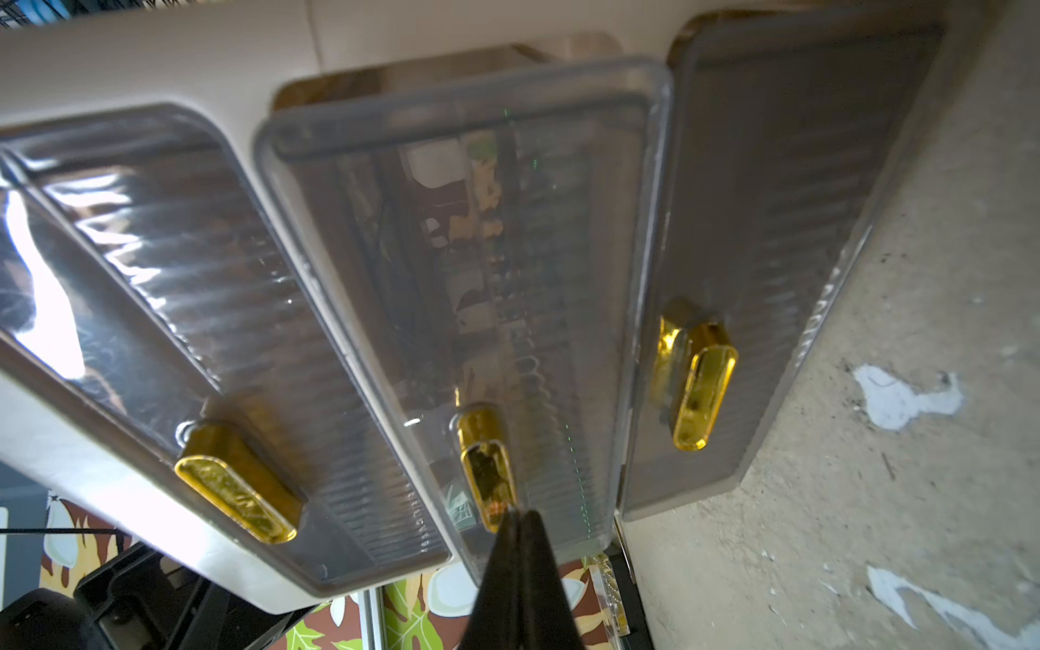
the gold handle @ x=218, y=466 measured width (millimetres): 17
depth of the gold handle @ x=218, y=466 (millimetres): 93
